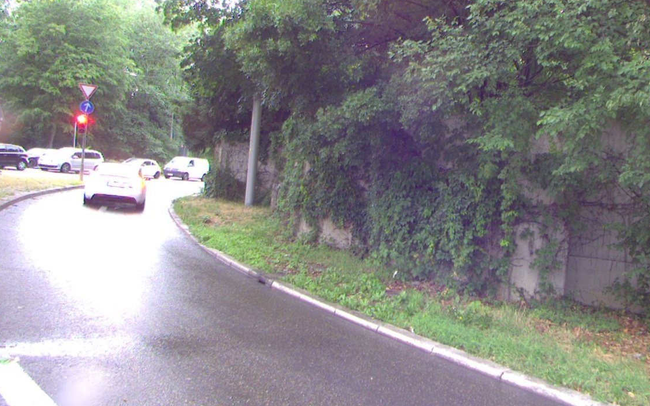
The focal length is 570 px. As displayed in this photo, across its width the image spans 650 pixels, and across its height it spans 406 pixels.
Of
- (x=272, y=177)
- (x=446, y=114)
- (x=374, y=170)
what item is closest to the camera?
(x=446, y=114)

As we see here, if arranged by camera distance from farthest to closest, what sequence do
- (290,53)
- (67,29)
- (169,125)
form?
(169,125) → (67,29) → (290,53)

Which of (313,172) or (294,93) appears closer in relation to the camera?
(294,93)

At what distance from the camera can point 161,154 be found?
6873 centimetres

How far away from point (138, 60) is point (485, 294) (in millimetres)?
64794

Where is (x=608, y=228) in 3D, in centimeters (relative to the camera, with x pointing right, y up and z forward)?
(403, -35, 769)

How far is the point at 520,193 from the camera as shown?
26.9ft

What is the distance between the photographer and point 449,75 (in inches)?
264

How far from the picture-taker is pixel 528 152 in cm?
778

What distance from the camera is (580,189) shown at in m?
8.61

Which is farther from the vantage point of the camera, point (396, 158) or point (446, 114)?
point (396, 158)

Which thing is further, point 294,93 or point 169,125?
point 169,125

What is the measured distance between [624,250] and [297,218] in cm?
844

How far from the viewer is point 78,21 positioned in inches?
2355

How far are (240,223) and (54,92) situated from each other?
45.3 metres

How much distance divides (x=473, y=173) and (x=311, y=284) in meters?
3.20

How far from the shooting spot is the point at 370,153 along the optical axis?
32.7 ft

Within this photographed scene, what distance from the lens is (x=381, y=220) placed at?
33.7 ft

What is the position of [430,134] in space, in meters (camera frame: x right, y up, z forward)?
(1.56, 0.98, 8.37)

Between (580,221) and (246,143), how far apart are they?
18.9m

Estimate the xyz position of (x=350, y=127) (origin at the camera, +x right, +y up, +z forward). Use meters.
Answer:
(0.42, 1.14, 9.06)

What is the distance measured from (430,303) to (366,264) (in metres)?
3.00

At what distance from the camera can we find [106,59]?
59935 millimetres
